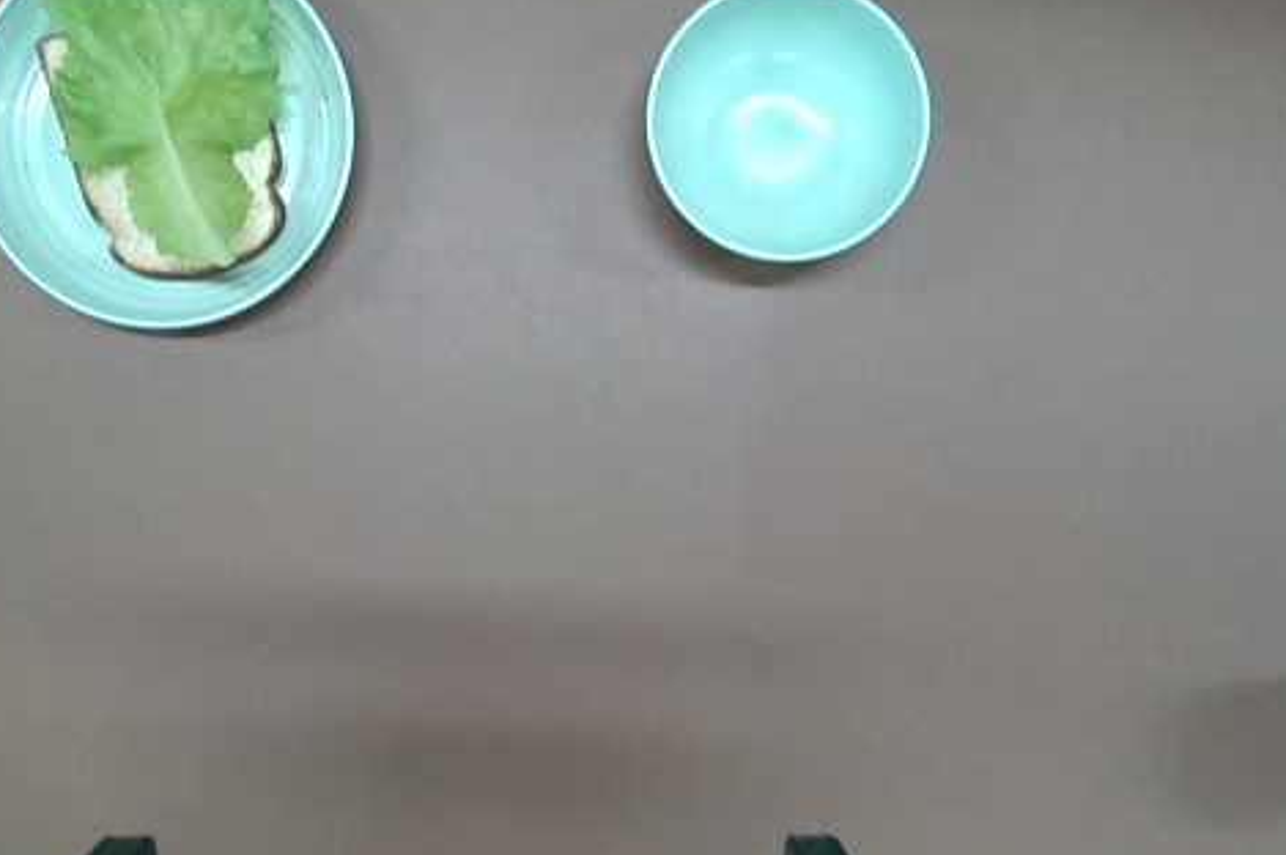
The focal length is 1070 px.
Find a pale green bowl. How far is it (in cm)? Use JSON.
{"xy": [791, 89], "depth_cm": 54.5}
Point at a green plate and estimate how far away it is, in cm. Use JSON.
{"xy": [12, 138], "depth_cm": 54.8}
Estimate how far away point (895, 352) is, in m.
0.566
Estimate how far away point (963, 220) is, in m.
0.561
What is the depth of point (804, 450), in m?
0.569
